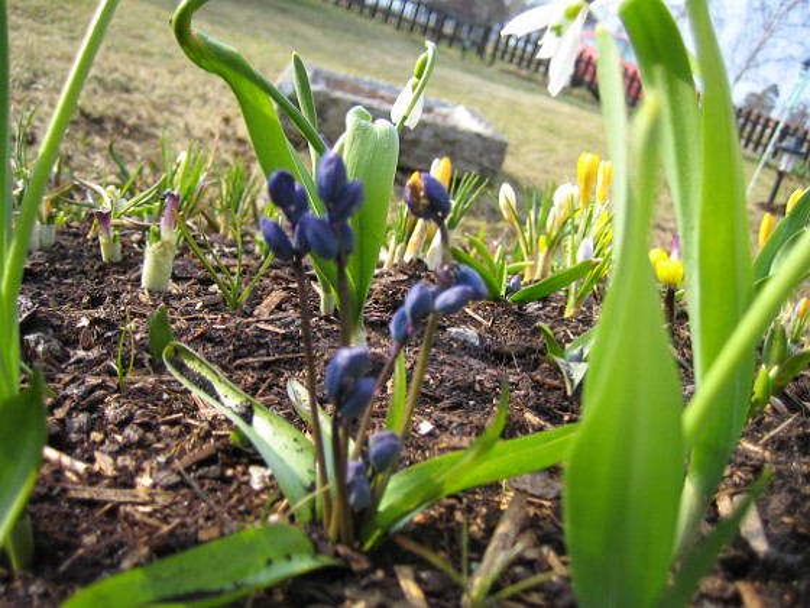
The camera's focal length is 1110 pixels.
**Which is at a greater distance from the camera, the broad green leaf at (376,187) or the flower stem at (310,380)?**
The broad green leaf

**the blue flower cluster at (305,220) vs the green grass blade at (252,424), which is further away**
The green grass blade

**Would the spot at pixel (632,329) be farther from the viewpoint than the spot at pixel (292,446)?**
No

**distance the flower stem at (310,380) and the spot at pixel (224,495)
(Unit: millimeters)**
About 63 millimetres

